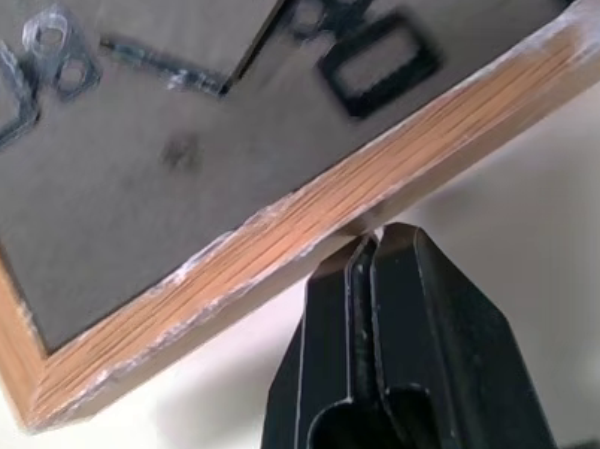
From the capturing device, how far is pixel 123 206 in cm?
12.0

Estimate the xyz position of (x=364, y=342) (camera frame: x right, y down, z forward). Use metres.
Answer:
(0.008, 0.015, 0.074)

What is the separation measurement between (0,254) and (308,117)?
0.218 feet

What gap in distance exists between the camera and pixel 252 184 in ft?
0.372

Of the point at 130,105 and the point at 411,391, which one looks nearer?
the point at 411,391

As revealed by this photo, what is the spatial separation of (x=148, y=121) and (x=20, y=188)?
0.030 metres

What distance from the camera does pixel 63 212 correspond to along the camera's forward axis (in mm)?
123

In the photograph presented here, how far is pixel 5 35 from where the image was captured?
0.451 ft

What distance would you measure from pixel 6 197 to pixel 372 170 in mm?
76

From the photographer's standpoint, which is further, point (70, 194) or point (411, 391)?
point (70, 194)

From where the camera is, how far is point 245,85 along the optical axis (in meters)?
0.120

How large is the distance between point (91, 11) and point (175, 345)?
78 mm

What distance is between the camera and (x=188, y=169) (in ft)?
0.389

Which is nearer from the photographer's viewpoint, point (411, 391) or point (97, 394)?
point (411, 391)

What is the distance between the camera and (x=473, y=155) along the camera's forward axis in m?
0.101

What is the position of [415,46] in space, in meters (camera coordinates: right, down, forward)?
(0.022, -0.034, 0.110)

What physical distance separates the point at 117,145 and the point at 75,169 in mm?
10

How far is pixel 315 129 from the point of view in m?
0.112

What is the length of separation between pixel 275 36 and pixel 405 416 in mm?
83

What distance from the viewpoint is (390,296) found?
7.6 cm

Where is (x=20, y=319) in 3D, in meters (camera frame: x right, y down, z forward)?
(-0.052, 0.018, 0.114)
